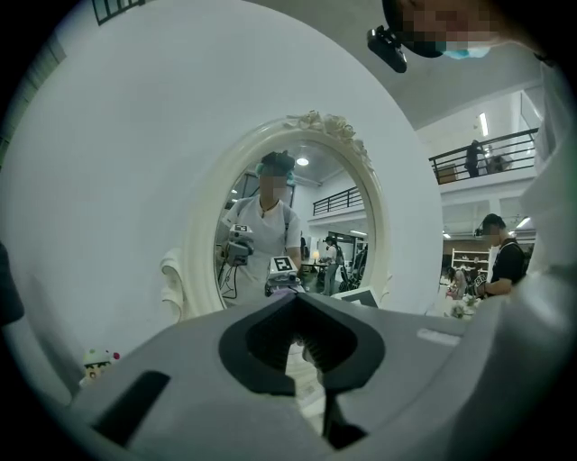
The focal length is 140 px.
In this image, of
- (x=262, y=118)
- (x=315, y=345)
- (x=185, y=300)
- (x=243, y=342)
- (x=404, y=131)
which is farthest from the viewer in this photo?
(x=404, y=131)

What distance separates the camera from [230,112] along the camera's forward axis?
21.9 centimetres

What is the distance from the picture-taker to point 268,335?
0.233 ft

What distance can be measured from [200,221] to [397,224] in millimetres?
596

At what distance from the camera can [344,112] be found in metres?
0.360

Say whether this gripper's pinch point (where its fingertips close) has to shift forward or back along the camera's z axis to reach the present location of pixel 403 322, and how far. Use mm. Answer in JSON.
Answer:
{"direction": "back", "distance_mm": 58}

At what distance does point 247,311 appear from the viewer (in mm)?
76

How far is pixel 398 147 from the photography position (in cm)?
52.1

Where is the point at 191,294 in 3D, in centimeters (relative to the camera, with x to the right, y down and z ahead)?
(-16.8, 11.2, 18.6)

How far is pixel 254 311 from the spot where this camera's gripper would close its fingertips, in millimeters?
45

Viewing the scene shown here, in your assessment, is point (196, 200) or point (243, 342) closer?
point (243, 342)

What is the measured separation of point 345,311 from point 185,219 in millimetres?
251

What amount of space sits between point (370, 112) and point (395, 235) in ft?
1.804

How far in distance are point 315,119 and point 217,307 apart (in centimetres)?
46.6

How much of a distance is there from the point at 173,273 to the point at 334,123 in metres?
0.484

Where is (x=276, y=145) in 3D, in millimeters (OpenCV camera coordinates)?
(-34, -187, 276)

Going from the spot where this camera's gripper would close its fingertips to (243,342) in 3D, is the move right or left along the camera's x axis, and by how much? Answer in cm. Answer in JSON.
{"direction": "left", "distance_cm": 2.9}

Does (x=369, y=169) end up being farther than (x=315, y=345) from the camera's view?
Yes

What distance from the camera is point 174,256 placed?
0.597 feet

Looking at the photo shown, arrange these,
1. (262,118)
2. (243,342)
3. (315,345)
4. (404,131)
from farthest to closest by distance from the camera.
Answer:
(404,131) > (262,118) > (315,345) > (243,342)

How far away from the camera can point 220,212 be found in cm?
23.5

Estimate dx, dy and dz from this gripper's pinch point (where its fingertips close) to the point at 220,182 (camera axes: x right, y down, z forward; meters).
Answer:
(-0.134, -0.136, 0.109)

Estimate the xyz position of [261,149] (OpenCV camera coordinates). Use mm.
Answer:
(-62, -162, 253)

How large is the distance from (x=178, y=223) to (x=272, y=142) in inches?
9.48

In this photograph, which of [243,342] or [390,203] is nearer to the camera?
[243,342]

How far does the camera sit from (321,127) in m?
0.297

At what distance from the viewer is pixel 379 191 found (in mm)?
382
